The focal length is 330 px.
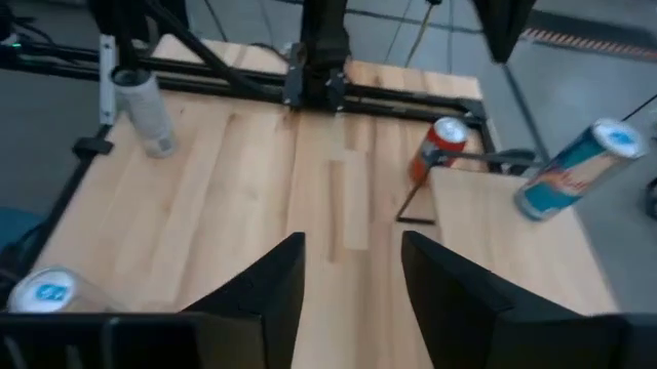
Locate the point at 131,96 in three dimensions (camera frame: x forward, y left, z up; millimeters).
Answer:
(464, 273, 127)

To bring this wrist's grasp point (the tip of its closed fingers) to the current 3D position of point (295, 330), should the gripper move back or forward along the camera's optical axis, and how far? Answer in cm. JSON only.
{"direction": "back", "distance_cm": 2.2}

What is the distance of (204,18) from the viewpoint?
7.271 ft

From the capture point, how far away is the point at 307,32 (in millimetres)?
582

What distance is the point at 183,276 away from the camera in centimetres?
47.2

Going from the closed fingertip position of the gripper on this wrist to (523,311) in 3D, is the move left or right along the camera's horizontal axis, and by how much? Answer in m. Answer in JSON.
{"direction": "right", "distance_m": 0.024}

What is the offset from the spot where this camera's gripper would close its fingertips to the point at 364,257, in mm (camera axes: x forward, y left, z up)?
(417, -50, -92)

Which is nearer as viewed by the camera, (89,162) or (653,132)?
(89,162)

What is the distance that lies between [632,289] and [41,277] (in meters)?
2.098

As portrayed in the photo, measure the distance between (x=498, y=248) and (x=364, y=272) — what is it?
19.6 cm

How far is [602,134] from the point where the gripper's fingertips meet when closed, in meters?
0.355

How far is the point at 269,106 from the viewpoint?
0.685 meters

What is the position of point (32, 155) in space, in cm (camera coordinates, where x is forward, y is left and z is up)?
(144.7, 128.8, 14.1)

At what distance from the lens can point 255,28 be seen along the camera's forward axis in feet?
7.344

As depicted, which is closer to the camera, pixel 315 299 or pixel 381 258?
pixel 315 299

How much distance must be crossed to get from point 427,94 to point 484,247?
17.74 inches

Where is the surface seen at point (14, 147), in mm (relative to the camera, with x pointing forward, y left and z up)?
(1461, 1376, 179)

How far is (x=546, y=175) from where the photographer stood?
0.386 metres

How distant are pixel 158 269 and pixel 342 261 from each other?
26.8 cm

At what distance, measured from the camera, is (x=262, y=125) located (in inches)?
25.71

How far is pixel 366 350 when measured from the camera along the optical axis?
452 millimetres

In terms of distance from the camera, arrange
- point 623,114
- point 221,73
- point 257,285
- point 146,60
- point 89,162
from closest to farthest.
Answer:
1. point 257,285
2. point 89,162
3. point 221,73
4. point 146,60
5. point 623,114

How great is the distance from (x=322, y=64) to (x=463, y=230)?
377mm

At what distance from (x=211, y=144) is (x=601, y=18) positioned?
151.67 inches

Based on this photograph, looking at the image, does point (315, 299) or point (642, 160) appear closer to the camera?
point (315, 299)

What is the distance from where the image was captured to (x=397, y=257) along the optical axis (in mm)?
534

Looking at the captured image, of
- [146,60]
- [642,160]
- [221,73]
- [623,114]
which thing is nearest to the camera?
[221,73]
